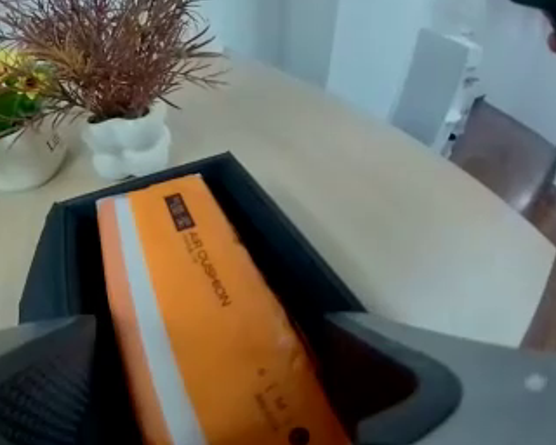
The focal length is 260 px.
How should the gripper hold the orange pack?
Gently, without crushing it

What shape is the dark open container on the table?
Rectangular

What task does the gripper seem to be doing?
Handling a soft pack at an open box

hey which is further back, the box located at <65, 249> or point <395, 89>
Tell me briefly.
Point <395, 89> is further.

Tell me how far into the scene point <0, 261> sits, measured from the camera. Measure in cm. Tell me briefly.
17.3 cm, roughly.

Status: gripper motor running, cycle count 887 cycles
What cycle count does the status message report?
887 cycles

